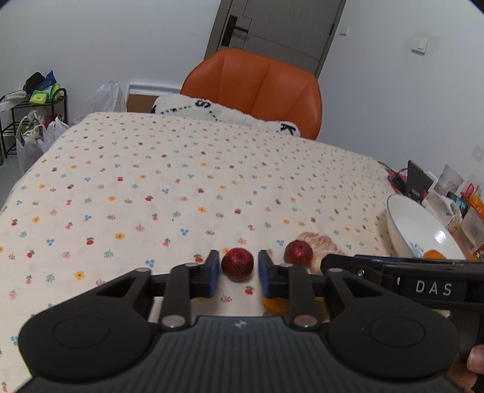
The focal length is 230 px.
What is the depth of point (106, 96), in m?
1.078
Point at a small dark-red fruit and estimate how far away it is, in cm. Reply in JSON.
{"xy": [237, 265], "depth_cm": 15.4}
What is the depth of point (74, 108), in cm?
122.5
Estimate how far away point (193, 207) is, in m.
0.211
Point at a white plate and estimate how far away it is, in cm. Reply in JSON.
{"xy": [417, 223], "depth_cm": 29.5}
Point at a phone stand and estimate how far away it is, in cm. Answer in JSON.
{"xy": [417, 181], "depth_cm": 40.4}
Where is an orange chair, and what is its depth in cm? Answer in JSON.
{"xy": [257, 88], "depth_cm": 70.8}
